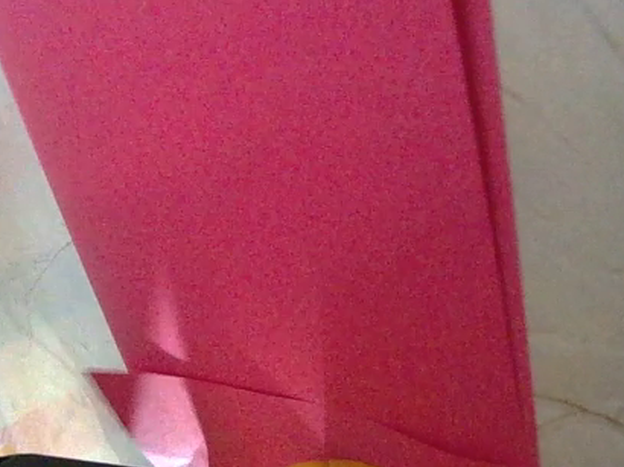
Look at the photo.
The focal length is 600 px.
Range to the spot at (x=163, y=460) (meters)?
I'd estimate 0.147m.
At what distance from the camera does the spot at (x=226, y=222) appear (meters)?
About 0.089m.
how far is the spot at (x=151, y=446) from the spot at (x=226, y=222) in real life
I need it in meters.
It's about 0.087m.
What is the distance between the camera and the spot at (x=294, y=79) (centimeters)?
It's 6.9cm away.
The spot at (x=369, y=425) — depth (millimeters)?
Maybe 81mm.
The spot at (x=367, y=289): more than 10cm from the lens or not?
no
